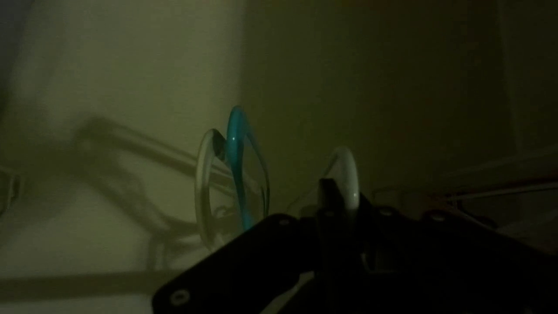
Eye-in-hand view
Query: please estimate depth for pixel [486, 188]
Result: Looks like 24.9in.
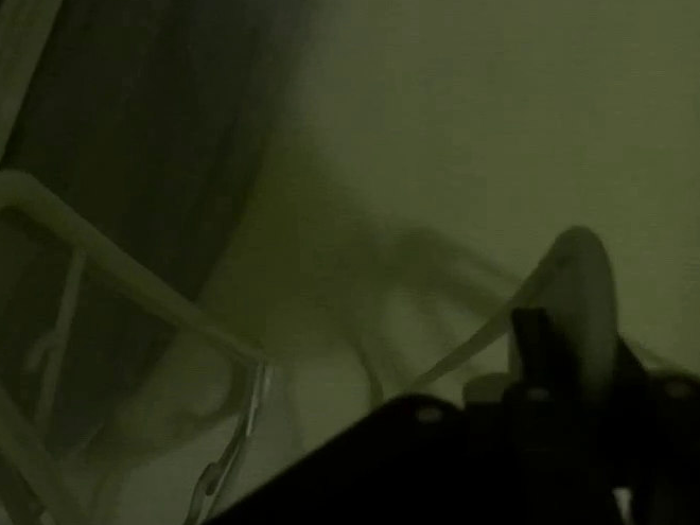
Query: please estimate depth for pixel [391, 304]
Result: Looks like 22.5in.
